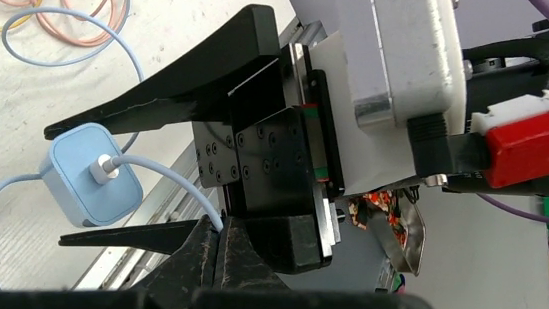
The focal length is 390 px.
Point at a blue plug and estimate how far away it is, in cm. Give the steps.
Position in the image: (89, 203)
Edges: (62, 134), (116, 220)
Size in the image = √((116 − 62)² + (220 − 134)²) = 102 px
Physical size ≈ 4.1 cm
Depth = focal length × physical size ÷ size in the image = 390 × 4.1 ÷ 102 = 15.7 cm
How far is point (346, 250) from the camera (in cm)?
76.5
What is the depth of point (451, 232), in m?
2.50
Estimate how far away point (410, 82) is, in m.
0.10
